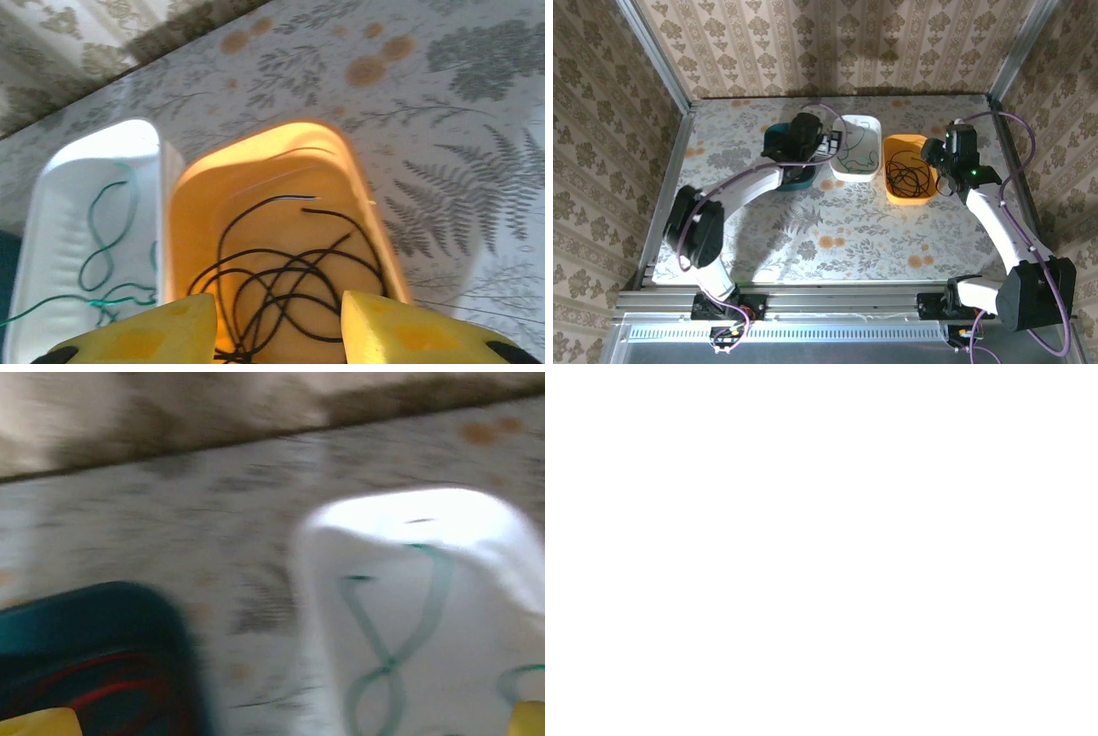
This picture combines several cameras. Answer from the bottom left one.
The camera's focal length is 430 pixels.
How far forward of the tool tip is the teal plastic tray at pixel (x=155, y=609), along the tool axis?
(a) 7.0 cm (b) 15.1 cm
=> b
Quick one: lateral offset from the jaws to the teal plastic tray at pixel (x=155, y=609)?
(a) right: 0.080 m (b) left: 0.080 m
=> b
